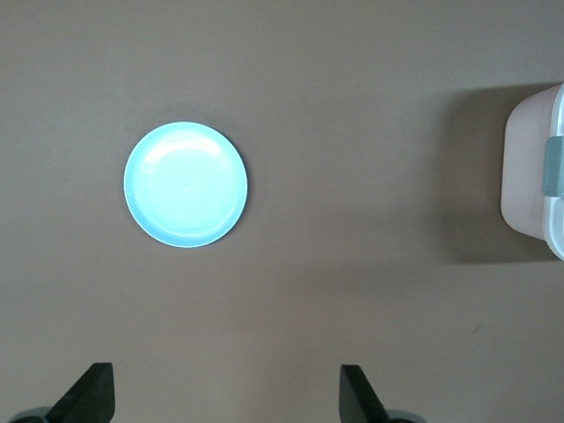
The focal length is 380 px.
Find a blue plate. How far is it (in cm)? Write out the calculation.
Location: (186, 184)
Edge pixels: (186, 122), (186, 247)
Size in pixels = 247 - 122 = 125 px
Actual size ≈ 18.7 cm
Distance from the camera = focal length · actual size / size in pixels = 380 · 18.7 / 125 = 56.8 cm
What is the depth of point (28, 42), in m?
0.559
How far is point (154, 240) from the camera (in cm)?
60.6
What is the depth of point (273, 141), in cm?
56.9
